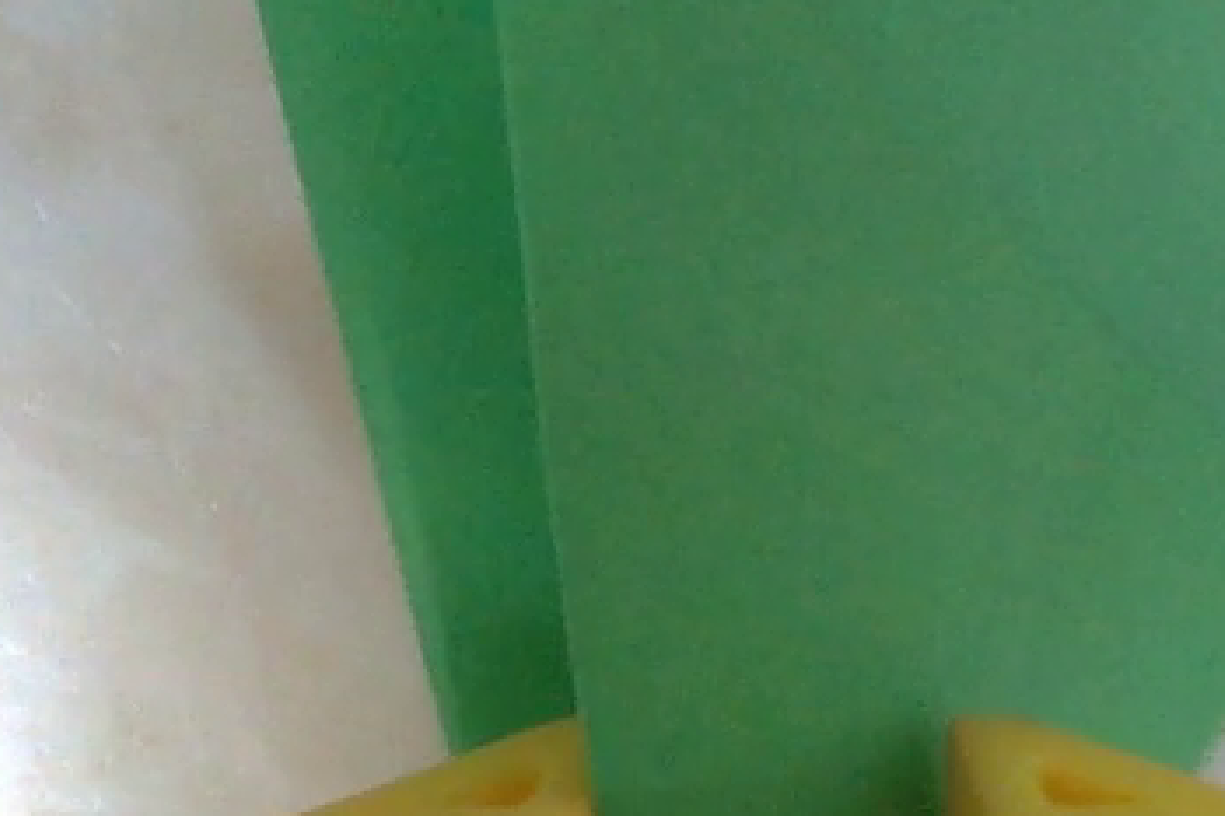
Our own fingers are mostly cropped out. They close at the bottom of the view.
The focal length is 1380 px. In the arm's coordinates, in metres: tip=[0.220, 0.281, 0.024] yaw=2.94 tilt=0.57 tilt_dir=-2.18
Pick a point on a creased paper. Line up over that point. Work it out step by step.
Creased paper: at (995, 43)
Where the gripper would land: (786, 775)
Error right in the image ≈ 0.021 m
Error up in the image ≈ 0.055 m
Image right, in the arm's axes = (cos(yaw), sin(yaw)) = (cos(2.94), sin(2.94)) = (-0.980, 0.200)
Image up, in the arm's axes = (-sin(yaw), cos(yaw)) = (-0.200, -0.980)
Move = error right · image right + error up · image up = 0.021 · (-0.980, 0.200) + 0.055 · (-0.200, -0.980) = (-0.032, -0.050) m
Target = tip + move = (0.220, 0.281) + (-0.032, -0.050) = (0.188, 0.231) m
Length of the move = √((-0.032)² + (-0.050)²) = 0.059 m
Lined up before moving (within 0.02 m)? 0.059 ≥ 0.02, so no
